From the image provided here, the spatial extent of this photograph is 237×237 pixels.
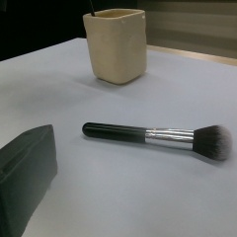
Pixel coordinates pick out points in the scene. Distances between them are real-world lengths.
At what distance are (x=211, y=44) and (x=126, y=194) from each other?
1.474 meters

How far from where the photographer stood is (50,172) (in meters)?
0.089

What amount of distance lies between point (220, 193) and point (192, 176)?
0.093 feet

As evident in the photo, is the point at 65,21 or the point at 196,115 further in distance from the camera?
the point at 65,21

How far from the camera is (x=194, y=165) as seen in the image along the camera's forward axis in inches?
8.05

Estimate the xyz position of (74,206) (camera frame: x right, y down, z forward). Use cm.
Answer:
(-3.7, 7.5, 18.5)

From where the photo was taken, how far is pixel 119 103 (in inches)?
12.68

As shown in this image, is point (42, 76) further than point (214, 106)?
Yes

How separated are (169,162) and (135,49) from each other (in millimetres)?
213

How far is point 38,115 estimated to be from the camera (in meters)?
0.316

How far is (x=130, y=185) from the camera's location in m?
0.196

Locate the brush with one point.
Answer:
(156, 136)

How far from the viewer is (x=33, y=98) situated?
36.6cm

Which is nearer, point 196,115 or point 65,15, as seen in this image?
point 196,115

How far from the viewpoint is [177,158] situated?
0.216 metres

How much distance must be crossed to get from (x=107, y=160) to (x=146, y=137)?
1.90 inches

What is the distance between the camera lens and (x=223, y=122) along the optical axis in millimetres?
254

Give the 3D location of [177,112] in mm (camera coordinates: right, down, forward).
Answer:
(80, -9, 284)

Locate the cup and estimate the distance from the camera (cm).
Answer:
(116,45), 32.9 cm
